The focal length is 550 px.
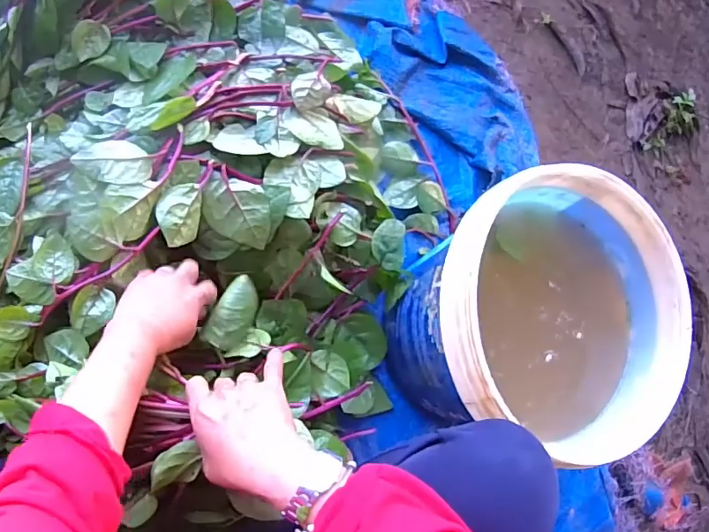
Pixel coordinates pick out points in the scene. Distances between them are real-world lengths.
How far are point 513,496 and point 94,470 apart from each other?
0.975ft

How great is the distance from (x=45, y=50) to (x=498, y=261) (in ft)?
2.000

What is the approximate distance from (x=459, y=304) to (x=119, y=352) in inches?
11.50

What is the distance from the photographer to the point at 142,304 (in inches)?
18.54

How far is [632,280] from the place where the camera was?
2.046 ft

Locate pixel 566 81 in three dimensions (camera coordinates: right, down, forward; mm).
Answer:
(432, -365, 982)

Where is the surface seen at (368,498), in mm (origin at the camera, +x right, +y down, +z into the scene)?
(13, 147, 327)

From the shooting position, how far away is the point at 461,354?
1.549 feet

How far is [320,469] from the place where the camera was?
348 millimetres

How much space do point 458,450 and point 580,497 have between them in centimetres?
55.2

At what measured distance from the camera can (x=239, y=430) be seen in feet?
1.252

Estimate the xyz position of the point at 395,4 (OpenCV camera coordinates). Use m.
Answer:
(0.087, -0.452, 0.868)

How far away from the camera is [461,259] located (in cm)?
48.9

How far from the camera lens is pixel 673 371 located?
0.540m

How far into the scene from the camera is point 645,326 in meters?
0.604

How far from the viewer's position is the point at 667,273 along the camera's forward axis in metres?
0.558
